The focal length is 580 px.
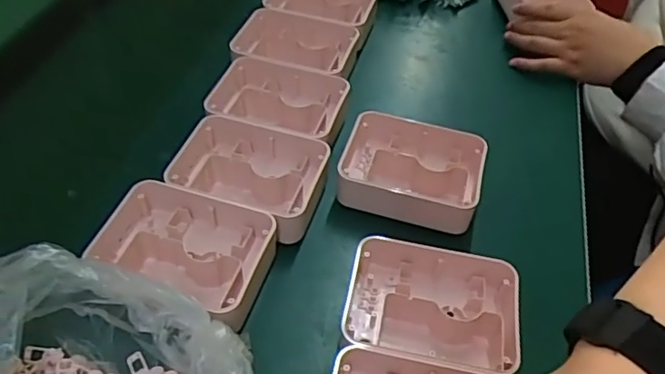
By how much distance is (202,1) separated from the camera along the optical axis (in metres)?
0.834

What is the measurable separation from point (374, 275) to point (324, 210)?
3.59 inches

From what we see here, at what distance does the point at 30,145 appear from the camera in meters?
0.731

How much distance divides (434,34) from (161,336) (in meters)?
0.526

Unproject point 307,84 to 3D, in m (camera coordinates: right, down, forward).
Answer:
(-0.027, -0.109, 0.613)

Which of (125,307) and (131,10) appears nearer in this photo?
(125,307)

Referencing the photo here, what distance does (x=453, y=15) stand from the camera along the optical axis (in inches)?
30.81

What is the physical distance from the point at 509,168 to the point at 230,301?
1.344ft

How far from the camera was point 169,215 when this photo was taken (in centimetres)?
50.5

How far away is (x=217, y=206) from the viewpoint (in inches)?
18.98

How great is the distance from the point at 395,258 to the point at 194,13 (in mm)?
542

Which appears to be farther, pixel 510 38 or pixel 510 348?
pixel 510 38

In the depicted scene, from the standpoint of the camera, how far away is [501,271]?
18.15 inches

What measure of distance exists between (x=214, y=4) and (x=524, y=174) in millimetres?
491

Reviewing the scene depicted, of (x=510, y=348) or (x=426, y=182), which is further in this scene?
(x=426, y=182)

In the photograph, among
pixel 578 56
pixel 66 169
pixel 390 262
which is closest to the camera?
pixel 390 262

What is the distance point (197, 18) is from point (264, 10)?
20.6 cm

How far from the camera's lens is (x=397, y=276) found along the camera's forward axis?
0.482m

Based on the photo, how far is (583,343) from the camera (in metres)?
0.275

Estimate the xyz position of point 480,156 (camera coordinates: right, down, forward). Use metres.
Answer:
(0.141, -0.029, 0.550)

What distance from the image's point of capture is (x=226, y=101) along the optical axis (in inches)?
24.86

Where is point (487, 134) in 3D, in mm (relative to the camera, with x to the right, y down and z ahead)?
(186, -63, 693)

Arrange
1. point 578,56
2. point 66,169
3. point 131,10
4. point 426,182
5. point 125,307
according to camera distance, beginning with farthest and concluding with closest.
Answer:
point 131,10 → point 66,169 → point 578,56 → point 426,182 → point 125,307
